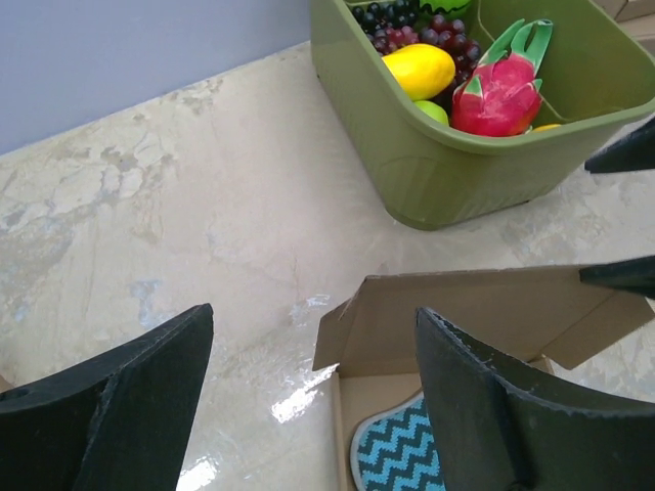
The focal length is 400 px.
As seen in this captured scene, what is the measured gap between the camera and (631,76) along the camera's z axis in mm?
402

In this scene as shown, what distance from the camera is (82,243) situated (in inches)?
16.33

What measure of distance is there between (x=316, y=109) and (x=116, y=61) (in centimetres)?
24.7

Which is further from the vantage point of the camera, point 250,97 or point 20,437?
point 250,97

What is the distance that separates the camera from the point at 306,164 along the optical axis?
0.49 metres

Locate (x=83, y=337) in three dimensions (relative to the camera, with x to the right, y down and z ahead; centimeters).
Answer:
(-23.5, 8.3, 37.0)

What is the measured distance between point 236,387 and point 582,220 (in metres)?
0.45

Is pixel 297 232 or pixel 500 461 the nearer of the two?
pixel 500 461

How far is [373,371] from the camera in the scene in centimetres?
36.9

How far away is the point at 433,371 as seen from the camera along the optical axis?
120 mm

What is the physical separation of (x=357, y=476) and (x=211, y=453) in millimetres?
124

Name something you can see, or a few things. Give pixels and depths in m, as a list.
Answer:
- beige marbled tabletop (155, 205): 0.445 m
- olive-green plastic bin (450, 184): 0.366 m
- yellow mango (420, 70): 0.427 m
- plain brown cardboard paper box (461, 312): 0.274 m
- pink dragon fruit (501, 92): 0.425 m

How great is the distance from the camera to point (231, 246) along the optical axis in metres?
0.43

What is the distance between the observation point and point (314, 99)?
0.55m

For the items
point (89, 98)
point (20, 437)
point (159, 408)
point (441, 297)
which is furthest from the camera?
point (89, 98)

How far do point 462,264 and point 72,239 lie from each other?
0.42 metres

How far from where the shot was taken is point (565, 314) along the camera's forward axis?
29.2 centimetres

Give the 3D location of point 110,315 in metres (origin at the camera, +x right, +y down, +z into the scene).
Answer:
(-0.216, 0.064, 0.382)
